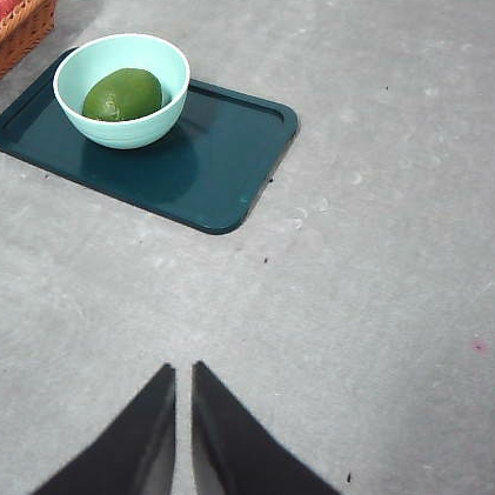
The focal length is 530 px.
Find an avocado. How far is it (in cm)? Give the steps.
Pixel: (124, 94)
Edges: (85, 97), (161, 91)
Size in the image = sqrt((161 - 85)**2 + (97 - 91)**2) = 76 px
Actual size ~ 6.7 cm
Depth = focal length * actual size / size in the image = 530 * 6.7 / 76 = 46.7 cm
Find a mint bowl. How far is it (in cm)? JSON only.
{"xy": [121, 124], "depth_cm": 43.3}
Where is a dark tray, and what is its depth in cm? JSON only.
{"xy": [232, 160], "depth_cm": 48.0}
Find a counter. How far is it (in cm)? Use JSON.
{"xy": [383, 325], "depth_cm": 38.5}
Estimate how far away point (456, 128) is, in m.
0.49
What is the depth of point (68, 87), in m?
0.47
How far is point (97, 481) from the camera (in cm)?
7.5
